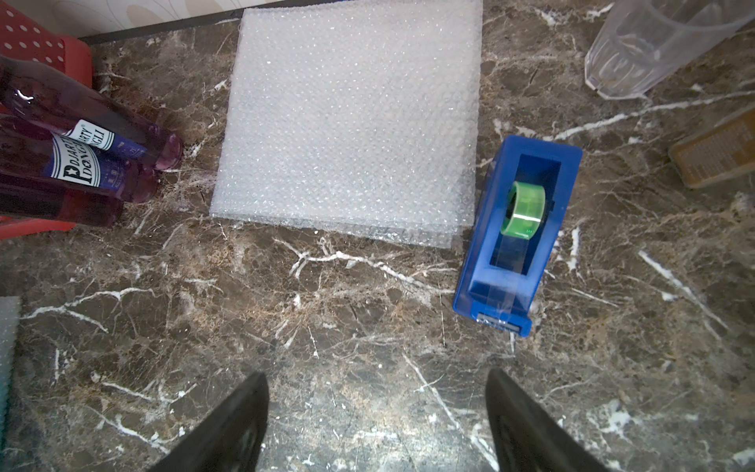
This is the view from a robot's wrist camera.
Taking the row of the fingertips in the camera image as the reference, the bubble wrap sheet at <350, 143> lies above it.
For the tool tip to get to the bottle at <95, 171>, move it 320 millimetres left, 14 millimetres up and 232 millimetres forward.
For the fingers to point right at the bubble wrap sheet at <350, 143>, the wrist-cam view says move up.
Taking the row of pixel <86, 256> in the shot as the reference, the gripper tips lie below it.
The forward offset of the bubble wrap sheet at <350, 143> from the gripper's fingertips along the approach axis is 260 millimetres.
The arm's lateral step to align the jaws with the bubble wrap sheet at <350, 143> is 33 millimetres left.
